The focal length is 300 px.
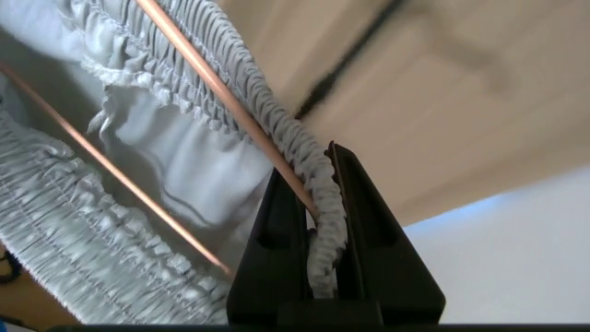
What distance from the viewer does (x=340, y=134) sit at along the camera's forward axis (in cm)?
91.0

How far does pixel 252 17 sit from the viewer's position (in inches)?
25.59
